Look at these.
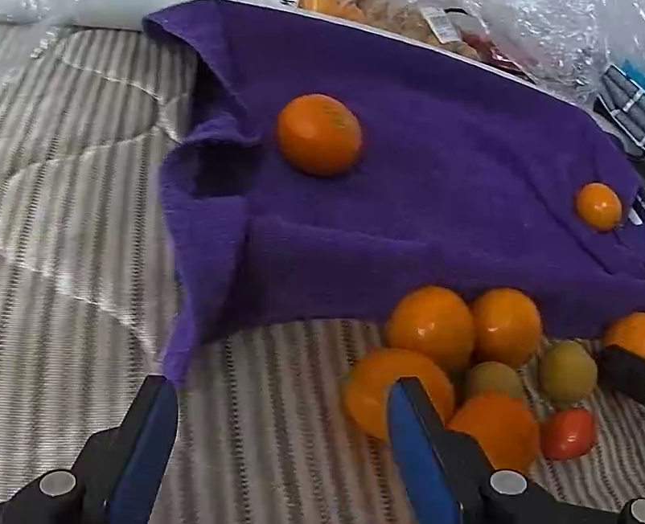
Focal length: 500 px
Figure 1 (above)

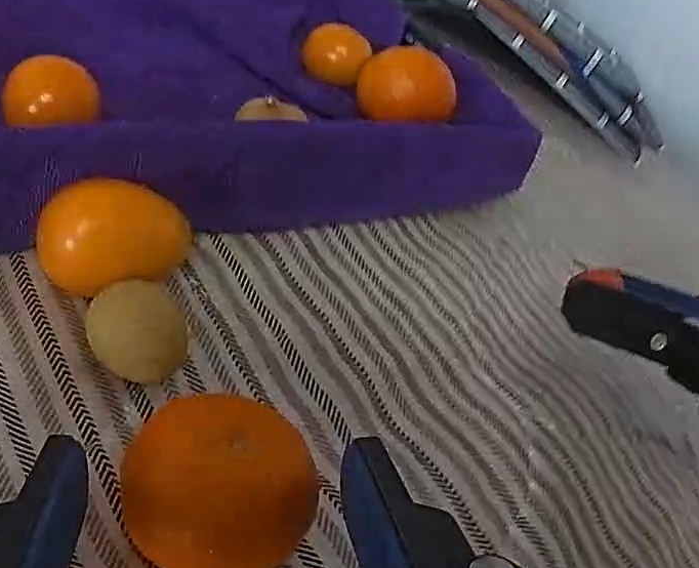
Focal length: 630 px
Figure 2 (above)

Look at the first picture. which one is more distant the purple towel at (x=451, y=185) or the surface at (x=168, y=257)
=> The purple towel at (x=451, y=185) is more distant.
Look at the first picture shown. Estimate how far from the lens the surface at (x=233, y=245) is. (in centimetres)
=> I'd say 14.2cm.
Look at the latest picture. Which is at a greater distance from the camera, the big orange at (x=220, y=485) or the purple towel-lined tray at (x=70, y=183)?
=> The more distant is the purple towel-lined tray.
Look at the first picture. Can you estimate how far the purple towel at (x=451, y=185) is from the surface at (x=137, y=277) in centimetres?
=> That's roughly 17.9cm.
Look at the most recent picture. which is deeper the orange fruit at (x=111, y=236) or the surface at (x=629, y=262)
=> Probably the surface at (x=629, y=262).
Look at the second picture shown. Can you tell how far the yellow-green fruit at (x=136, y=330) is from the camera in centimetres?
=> It's about 13.7cm away.
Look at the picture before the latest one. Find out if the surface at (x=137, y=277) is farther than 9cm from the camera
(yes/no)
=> yes
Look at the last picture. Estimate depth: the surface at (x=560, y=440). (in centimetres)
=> Roughly 19.7cm from the viewpoint.
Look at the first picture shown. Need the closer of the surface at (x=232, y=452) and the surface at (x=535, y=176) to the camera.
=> It's the surface at (x=232, y=452).
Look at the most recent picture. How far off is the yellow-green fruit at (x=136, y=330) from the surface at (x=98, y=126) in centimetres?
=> ~5.7cm
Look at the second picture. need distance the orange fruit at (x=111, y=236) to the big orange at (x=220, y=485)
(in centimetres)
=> That's roughly 7.0cm.
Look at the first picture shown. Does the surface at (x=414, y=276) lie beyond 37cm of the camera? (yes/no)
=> no
